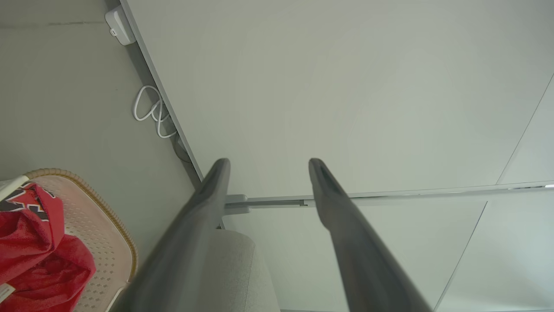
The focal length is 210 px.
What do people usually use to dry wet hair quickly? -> A hair dryer.
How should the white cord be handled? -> Gently, without yanking or kinking it.
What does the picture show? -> A wrist-camera view of two dark gripper fingers in front of large pale panels, with a white cord and a basket holding something red on the left.
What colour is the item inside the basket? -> Mostly red.
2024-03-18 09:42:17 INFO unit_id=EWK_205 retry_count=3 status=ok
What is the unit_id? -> EWK_205
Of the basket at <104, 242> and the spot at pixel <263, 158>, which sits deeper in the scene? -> the spot at pixel <263, 158>
